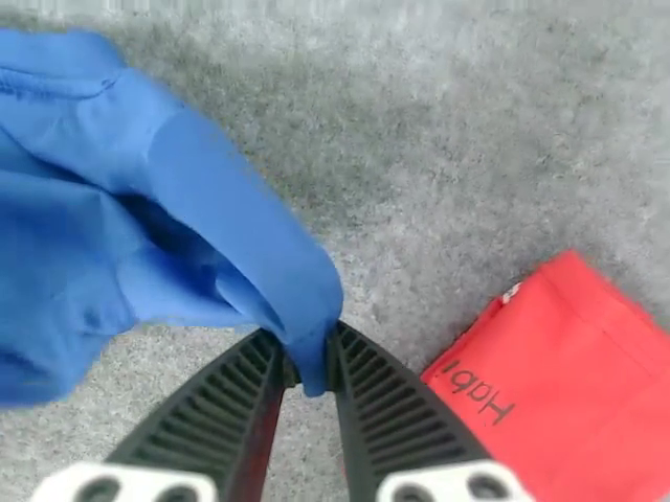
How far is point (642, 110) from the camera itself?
0.822ft

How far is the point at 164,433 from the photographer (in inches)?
3.40

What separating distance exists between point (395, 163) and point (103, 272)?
144mm

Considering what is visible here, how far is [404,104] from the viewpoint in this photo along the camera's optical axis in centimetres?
23.6

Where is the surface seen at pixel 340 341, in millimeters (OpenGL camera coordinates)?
(-1, -24, -125)

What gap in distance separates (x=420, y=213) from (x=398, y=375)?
0.151 m

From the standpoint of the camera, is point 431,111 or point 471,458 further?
point 431,111

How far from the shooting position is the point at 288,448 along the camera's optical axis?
261mm

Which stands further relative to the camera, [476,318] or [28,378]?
[476,318]

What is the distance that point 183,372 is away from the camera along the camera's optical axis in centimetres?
24.8

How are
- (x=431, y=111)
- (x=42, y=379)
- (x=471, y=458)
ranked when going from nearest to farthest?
(x=471, y=458), (x=42, y=379), (x=431, y=111)

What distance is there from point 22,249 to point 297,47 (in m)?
0.149

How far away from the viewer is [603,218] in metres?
0.259

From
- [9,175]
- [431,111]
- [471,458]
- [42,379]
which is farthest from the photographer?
[431,111]

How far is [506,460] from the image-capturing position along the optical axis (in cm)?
26.3

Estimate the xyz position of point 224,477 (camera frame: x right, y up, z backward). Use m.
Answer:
(-0.020, -0.038, -0.079)

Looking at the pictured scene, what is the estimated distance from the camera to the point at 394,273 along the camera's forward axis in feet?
0.823

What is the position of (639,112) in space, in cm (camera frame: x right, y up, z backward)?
(15.6, 7.4, -25.1)

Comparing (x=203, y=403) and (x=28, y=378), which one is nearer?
(x=203, y=403)

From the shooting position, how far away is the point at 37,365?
8.01 inches

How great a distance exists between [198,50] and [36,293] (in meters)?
0.129

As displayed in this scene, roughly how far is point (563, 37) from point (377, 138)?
4.21 inches

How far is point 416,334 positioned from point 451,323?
0.021m
